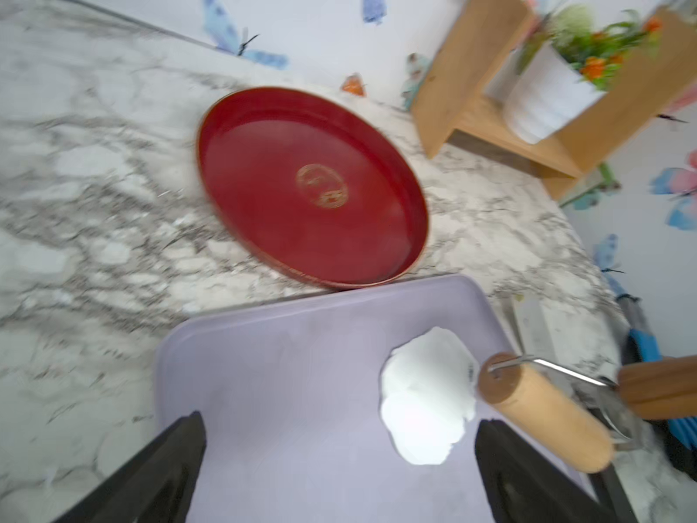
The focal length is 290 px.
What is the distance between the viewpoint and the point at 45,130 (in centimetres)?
26.8

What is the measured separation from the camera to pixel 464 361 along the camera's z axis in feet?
1.12

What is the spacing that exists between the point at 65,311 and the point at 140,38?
36.8 centimetres

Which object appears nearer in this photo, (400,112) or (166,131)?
(166,131)

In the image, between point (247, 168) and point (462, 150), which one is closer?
point (247, 168)

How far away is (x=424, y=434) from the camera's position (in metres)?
0.28

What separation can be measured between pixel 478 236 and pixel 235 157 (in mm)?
385

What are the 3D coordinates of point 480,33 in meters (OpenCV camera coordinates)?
(0.196, -0.318, 0.449)

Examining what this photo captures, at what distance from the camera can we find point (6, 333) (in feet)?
0.62

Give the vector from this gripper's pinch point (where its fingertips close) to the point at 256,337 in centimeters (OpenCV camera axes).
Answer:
(-7.8, 1.1, 16.1)

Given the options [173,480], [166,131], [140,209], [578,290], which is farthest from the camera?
[578,290]

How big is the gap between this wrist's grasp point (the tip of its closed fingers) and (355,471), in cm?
17.8

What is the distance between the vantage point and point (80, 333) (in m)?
0.20

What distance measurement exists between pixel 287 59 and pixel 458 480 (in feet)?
1.97

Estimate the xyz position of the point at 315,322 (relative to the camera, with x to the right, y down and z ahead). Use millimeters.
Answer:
(-32, 57, 286)

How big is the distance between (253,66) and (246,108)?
0.13 m

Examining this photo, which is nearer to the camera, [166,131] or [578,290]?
[166,131]

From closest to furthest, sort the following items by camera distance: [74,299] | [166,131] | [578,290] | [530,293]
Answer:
[74,299], [166,131], [530,293], [578,290]

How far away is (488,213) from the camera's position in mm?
542

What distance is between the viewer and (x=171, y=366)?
0.22 meters

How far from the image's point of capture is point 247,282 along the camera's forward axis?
0.913ft

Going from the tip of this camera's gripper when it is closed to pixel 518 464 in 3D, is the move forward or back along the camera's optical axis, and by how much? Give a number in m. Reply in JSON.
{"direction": "back", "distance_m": 0.020}

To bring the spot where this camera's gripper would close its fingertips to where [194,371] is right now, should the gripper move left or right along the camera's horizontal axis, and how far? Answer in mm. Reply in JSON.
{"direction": "left", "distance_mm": 116}

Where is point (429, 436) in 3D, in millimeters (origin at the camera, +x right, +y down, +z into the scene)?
(76, 155, 277)

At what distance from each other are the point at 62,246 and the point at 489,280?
1.617 ft

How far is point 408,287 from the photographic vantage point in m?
0.36

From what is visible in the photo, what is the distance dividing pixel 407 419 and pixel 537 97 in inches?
20.92
